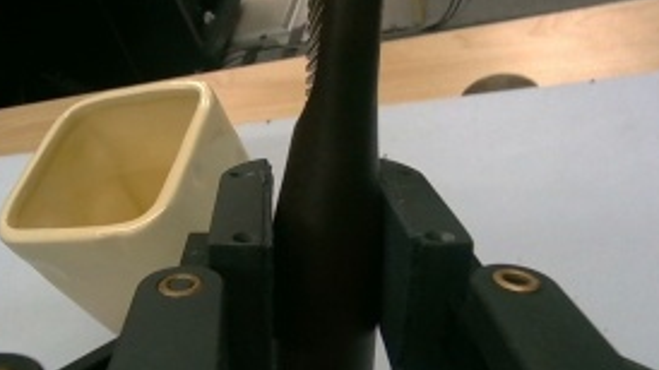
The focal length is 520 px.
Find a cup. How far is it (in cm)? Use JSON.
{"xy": [109, 200], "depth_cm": 26.2}
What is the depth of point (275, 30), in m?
1.695
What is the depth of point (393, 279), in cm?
8.8
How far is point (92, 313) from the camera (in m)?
0.230
